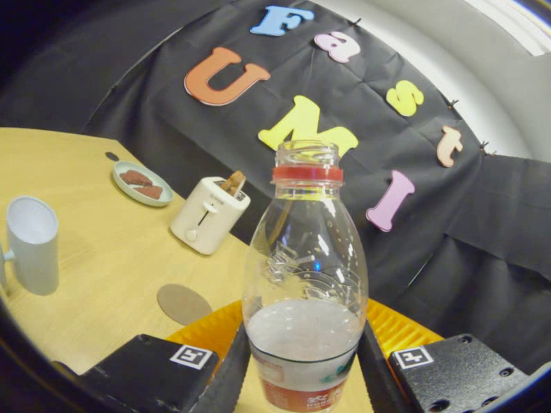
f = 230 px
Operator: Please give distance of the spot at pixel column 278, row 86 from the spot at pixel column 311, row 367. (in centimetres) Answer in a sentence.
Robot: The direct distance between the spot at pixel column 278, row 86 and the spot at pixel column 311, row 367 works out to 94.6 cm.
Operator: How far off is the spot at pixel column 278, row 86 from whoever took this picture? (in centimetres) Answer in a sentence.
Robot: In this image, the depth of the spot at pixel column 278, row 86 is roughly 78.2 cm.
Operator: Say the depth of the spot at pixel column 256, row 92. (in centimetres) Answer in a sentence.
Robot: The spot at pixel column 256, row 92 appears at a camera distance of 77.1 cm.
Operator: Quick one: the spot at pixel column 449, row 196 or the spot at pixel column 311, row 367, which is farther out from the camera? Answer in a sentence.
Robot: In terms of distance to the camera, between the spot at pixel column 311, row 367 and the spot at pixel column 449, row 196 the larger belongs to the spot at pixel column 449, row 196.
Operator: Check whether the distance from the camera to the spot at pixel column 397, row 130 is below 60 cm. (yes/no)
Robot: No.
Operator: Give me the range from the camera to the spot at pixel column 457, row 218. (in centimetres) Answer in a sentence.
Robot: The spot at pixel column 457, row 218 is at a depth of 90.0 cm.
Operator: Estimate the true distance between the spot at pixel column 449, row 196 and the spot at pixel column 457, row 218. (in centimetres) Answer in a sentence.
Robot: A string stretched from the spot at pixel column 449, row 196 to the spot at pixel column 457, row 218 would measure 14.4 cm.
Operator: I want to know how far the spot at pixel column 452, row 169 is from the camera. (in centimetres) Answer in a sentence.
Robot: Relative to the camera, the spot at pixel column 452, row 169 sits at a depth of 91.2 cm.
